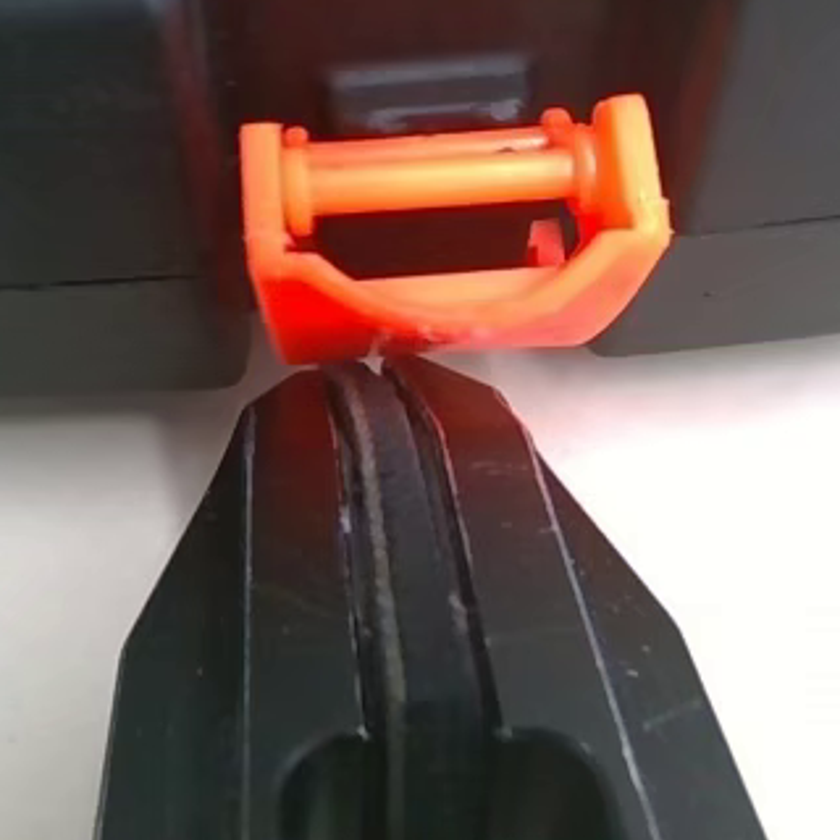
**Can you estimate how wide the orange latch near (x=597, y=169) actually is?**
It's about 0.6 in across.

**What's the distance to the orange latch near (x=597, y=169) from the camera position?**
Roughly 2.7 in from the viewpoint.

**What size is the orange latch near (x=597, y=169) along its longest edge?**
1.1 in end to end.

